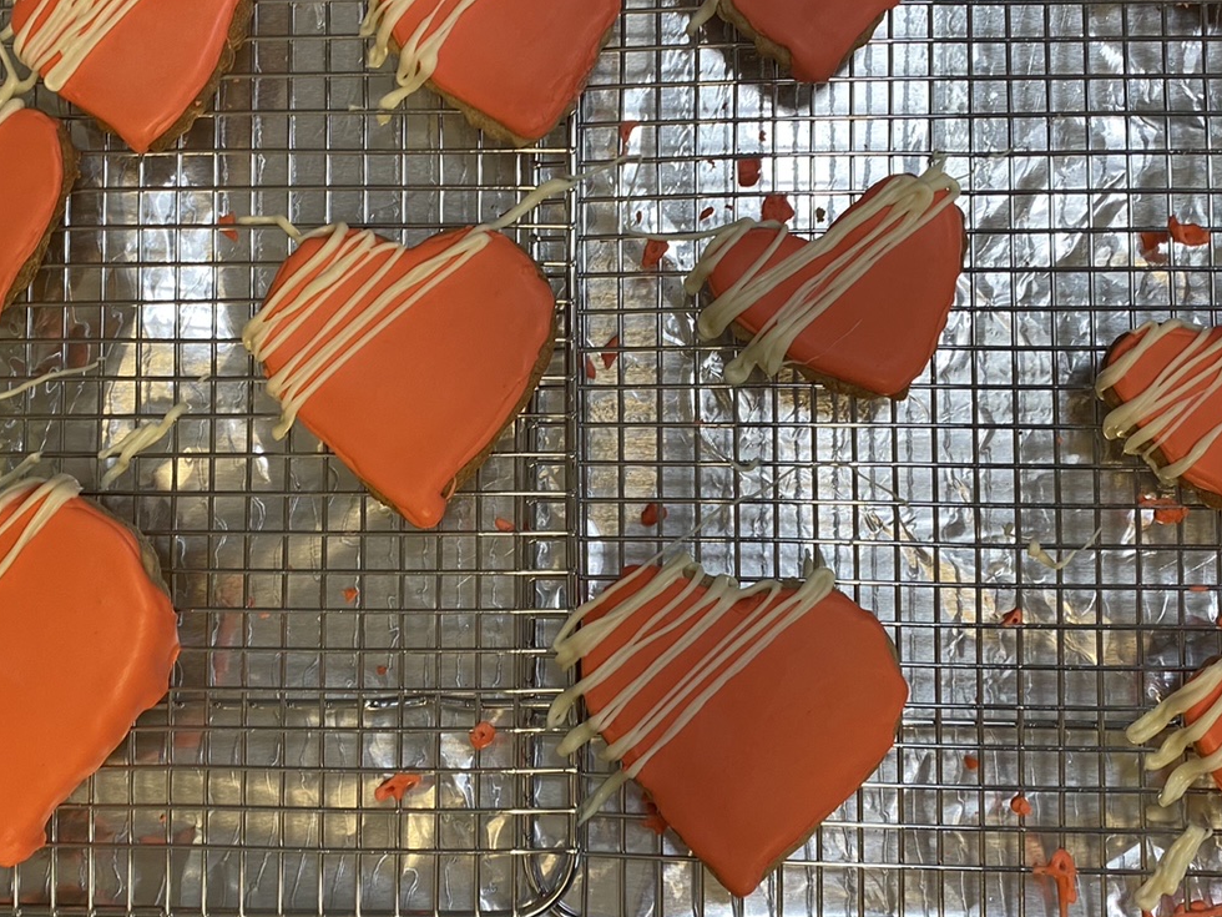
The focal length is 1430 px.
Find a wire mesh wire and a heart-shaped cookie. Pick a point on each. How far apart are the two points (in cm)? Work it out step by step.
Wire mesh wire: at (1006, 352), depth: about 37.0 cm
Heart-shaped cookie: at (735, 705), depth: about 34.0 cm
Offset across the image: about 11.0 cm
Depth offset = 37.0 - 34.0 = 3.0 cm
Total distance = sqrt(offset across the image^2 + depth offset^2) = sqrt(11.0^2 + 3.0^2) = 11.4 cm
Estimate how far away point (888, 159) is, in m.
0.373
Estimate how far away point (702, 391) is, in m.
0.368
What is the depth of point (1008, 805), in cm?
35.8
